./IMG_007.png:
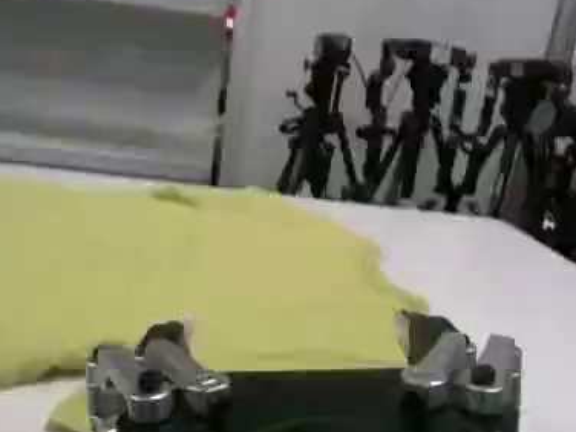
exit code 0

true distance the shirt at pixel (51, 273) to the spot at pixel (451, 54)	1.2 metres.
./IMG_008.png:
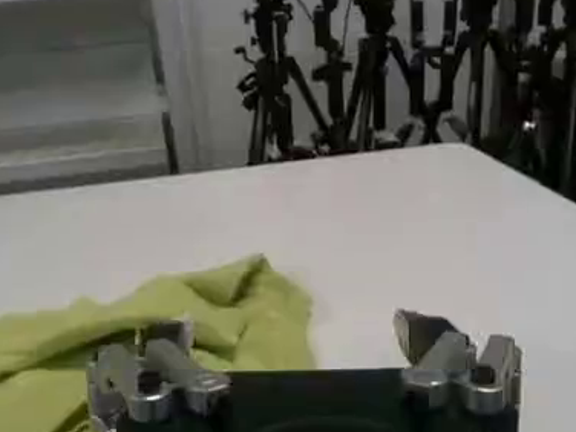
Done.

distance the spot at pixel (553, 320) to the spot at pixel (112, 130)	1.2 metres.
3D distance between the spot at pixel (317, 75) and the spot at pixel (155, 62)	0.4 metres.
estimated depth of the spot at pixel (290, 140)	1.2 metres.
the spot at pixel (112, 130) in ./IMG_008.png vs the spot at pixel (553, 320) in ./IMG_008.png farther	The spot at pixel (112, 130) in ./IMG_008.png.
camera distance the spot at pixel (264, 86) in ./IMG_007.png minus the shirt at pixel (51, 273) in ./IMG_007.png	1.2 metres.
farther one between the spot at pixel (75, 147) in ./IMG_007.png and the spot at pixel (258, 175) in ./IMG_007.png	The spot at pixel (258, 175) in ./IMG_007.png.
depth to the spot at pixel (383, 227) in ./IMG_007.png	0.7 metres.
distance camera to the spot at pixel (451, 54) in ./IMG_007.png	1.3 metres.
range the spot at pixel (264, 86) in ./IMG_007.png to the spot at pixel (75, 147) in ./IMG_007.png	0.7 metres.
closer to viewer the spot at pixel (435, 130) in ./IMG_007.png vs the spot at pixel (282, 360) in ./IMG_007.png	The spot at pixel (282, 360) in ./IMG_007.png.
